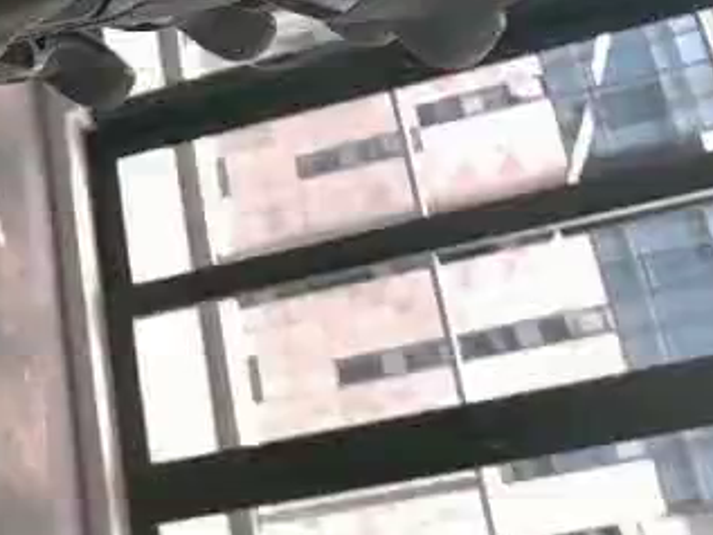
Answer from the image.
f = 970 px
Question: What's the range from the camera to the spot at pixel column 480, row 127 in meters?
Answer: 2.68

Question: At what distance from the camera does the spot at pixel column 527, row 531 appear in meters?
Answer: 2.32

Question: please estimate depth for the spot at pixel column 696, row 327
(Unit: meters)
Answer: 2.41

Question: Distance of the spot at pixel column 689, row 138 from the lens in meters?
Answer: 2.56

Question: So how far away from us is the spot at pixel column 484, row 439 in this picture in meters?
Answer: 2.36

Question: Camera-to-spot at pixel column 367, row 356 range in meters?
Answer: 2.53

Question: What's the range from the camera to the spot at pixel column 86, row 464 in meters?
Answer: 2.30

